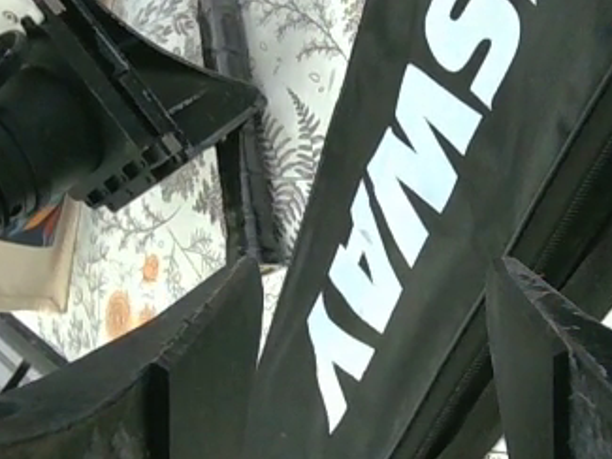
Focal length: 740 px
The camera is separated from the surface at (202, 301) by 0.120 m.
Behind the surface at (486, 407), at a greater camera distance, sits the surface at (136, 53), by 0.077 m.
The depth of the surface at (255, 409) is 0.377 m.
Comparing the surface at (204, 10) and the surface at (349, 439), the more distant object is the surface at (204, 10).
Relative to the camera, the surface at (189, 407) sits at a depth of 0.102 m.
